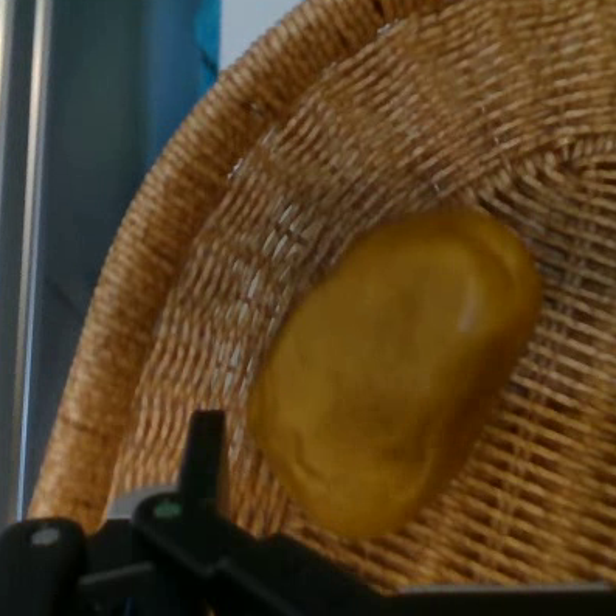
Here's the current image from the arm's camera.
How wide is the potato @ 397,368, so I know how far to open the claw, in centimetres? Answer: roughly 5.6 centimetres
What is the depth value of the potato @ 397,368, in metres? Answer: Approximately 0.226 metres.
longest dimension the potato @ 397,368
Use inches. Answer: My estimate is 3.4 inches.
